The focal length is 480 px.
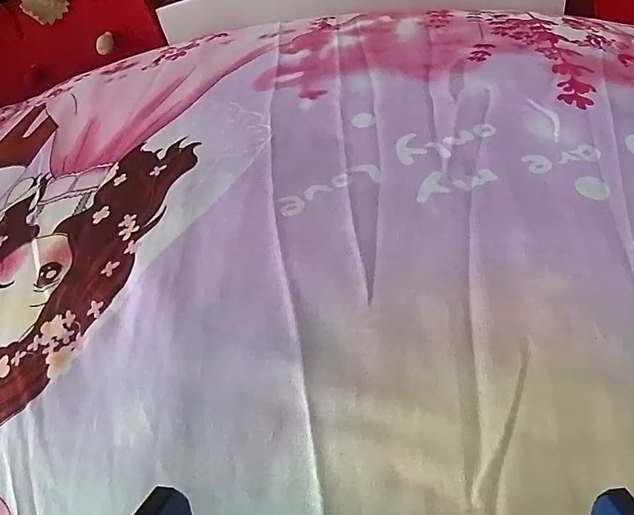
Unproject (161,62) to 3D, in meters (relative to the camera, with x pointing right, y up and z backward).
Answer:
(-0.149, 0.188, -0.407)

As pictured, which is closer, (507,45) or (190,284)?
(190,284)

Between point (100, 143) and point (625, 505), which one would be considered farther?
point (100, 143)

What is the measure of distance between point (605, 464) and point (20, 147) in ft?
1.537

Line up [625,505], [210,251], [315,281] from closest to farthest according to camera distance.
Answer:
[625,505]
[315,281]
[210,251]

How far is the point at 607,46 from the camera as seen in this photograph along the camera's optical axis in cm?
30.6

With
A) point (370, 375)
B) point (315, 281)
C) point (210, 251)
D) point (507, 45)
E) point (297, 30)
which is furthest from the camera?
point (297, 30)

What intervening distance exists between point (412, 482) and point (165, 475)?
0.299ft

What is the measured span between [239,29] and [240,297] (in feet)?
1.066

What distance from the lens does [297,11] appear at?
42.6cm

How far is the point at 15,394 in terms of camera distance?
198 mm

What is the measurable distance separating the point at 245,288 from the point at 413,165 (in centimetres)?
10.5

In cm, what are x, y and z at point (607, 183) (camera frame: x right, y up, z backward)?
(14.4, 4.5, -20.9)

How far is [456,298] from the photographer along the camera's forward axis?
18.2cm

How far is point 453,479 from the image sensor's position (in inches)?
5.39

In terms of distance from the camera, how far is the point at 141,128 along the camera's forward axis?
32.4 cm

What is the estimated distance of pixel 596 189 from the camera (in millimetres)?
208

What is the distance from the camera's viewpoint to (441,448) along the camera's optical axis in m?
0.145

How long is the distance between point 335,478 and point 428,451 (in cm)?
3.3

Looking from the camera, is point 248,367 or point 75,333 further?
point 75,333

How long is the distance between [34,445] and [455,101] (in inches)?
11.45

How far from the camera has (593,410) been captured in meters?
0.140

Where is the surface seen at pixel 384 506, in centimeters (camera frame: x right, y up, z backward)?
(2.0, -7.9, -13.6)
